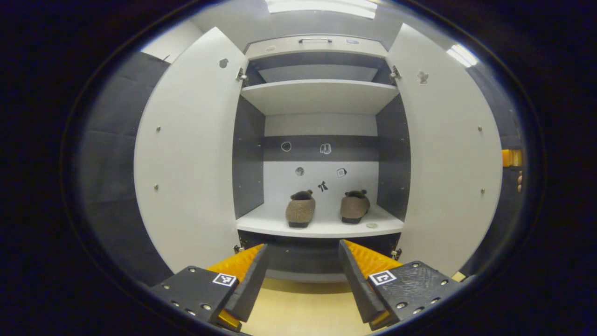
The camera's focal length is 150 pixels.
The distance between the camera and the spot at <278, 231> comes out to 14 in.
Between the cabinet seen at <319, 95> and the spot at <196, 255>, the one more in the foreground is the spot at <196, 255>.
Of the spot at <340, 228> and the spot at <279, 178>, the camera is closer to the spot at <340, 228>.
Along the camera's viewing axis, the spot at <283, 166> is 26 in out.
